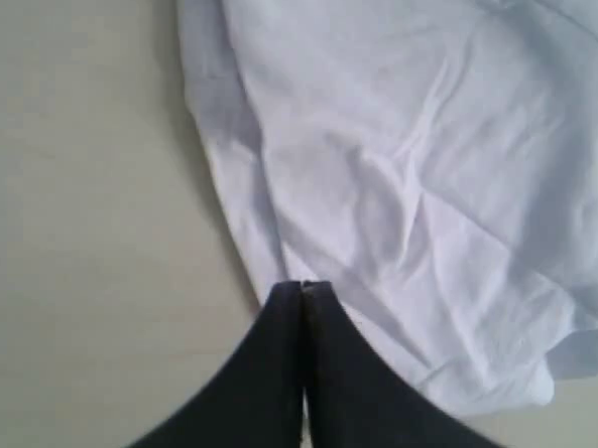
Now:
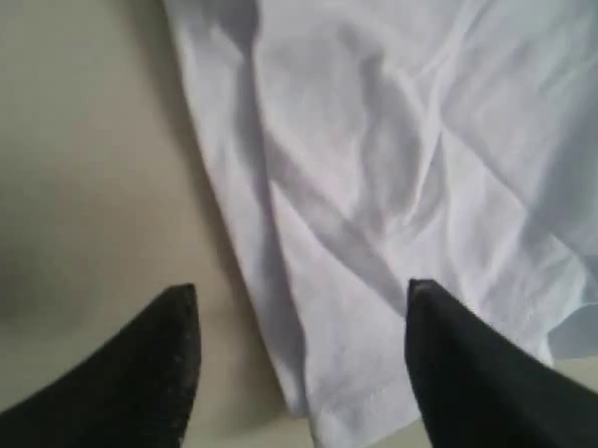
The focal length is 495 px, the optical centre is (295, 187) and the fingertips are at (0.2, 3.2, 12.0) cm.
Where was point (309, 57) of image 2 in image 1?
[304, 154]
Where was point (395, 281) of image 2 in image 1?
[392, 316]
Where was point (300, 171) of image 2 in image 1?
[304, 235]
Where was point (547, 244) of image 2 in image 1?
[531, 279]
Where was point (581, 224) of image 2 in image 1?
[561, 261]
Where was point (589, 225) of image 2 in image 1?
[569, 261]
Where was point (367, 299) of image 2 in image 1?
[369, 331]
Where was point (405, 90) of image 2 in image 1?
[383, 169]
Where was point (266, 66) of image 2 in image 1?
[272, 164]
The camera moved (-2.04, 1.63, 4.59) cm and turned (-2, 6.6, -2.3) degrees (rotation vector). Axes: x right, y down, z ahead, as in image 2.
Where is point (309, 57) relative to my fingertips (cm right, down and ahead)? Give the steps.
Same point in image 1: (304, 154)
Lens distortion: small
Corrected for the turn = (304, 154) rotated by (2, -6.6, 2.3) degrees = (248, 136)
Parallax in y = 136 - 57 = 79 px
Pixels from centre = 136 - 187 = -51 px
Depth = (focal length · move down - pixels from centre · move ahead) / parallax = (495 · 1.63 - (-51) · 4.59) / 79 = (806.85 - (-234.09)) / 79 = 1040.94 / 79 = 13.2 cm
Right of the camera = (x - centre x) · depth / focal length = (309 - 295) · 13.2 / 495 = 0.4 cm
Down from the camera = (y - centre y) · depth / focal length = (57 - 187) · 13.2 / 495 = -3.5 cm
From the fingertips = (right, down, depth) - fingertips = (0.4, -3.5, 13.2) - (0.2, 3.2, 12.0) = (0.2, -6.7, 1.2) cm
Between the fingers? no
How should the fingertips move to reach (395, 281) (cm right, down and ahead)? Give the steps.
Same point in image 1: (392, 316)
Lens distortion: small
Corrected for the turn = (392, 316) rotated by (2, -6.6, 2.3) degrees = (329, 298)
Parallax in x = 329 - 395 = -66 px
Pixels from centre = 329 - 295 = 34 px
Depth = (focal length · move right - pixels from centre · move ahead) / parallax = (495 · (-2.04) - 34 · 4.59) / (-66) = (-1009.8 - 156.06) / (-66) = -1165.86 / (-66) = 17.7 cm
Right of the camera = (x - centre x) · depth / focal length = (395 - 295) · 17.7 / 495 = 3.6 cm
Down from the camera = (y - centre y) · depth / focal length = (281 - 187) · 17.7 / 495 = 3.4 cm
From the fingertips = (right, down, depth) - fingertips = (3.6, 3.4, 17.7) - (0.2, 3.2, 12.0) = (3.4, 0.2, 5.7) cm
Between the fingers? no
